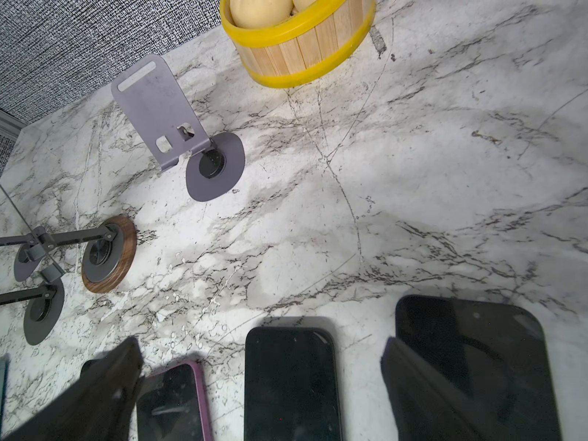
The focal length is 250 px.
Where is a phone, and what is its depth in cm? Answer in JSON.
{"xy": [291, 401], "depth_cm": 17.7}
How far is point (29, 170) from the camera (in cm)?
54.0
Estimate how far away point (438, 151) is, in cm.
19.8
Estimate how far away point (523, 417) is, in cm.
12.9
